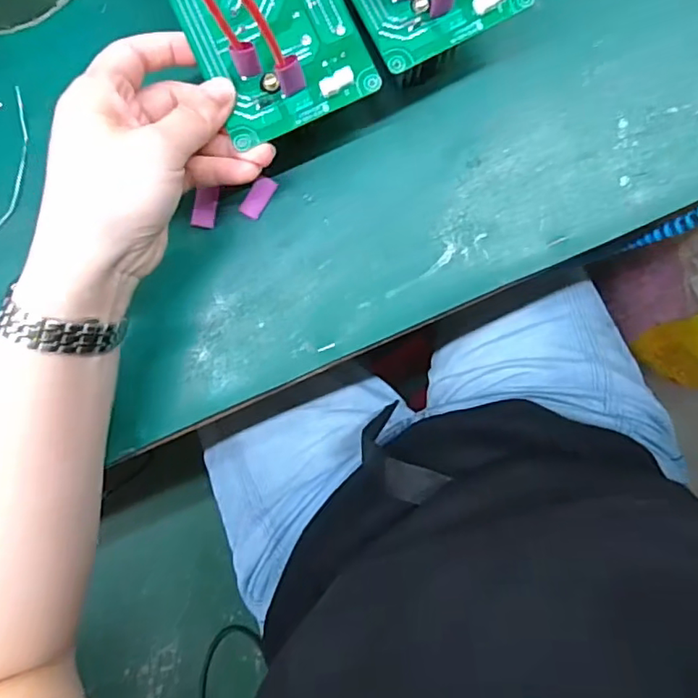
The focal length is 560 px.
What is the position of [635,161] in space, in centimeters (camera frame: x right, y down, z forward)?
(16.4, -10.8, 31.1)

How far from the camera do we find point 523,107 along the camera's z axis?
31.1 centimetres

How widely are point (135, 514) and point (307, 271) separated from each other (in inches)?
38.81

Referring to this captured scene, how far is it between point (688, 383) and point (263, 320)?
0.68 metres

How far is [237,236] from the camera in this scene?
31.8cm

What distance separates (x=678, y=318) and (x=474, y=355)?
318 mm

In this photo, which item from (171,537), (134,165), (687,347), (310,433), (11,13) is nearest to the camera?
(134,165)

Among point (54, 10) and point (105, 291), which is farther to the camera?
point (54, 10)

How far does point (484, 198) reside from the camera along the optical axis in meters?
0.32

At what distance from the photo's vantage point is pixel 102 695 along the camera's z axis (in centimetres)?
112.9

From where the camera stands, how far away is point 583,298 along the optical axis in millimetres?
536

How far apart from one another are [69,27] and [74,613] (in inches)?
13.02

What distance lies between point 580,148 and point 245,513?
1.310 feet

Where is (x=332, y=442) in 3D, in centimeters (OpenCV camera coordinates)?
(-1.5, 7.9, 51.8)

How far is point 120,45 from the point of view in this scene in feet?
0.81

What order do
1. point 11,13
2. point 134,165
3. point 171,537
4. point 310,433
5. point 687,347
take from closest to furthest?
point 134,165, point 11,13, point 310,433, point 687,347, point 171,537

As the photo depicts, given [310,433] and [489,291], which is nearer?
[489,291]

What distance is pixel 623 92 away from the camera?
31.0 centimetres

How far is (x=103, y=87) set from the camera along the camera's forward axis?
0.23 m

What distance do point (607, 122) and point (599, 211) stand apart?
0.175 ft

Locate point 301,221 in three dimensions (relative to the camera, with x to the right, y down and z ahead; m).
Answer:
(-0.027, -0.075, 0.318)

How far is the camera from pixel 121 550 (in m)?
1.14
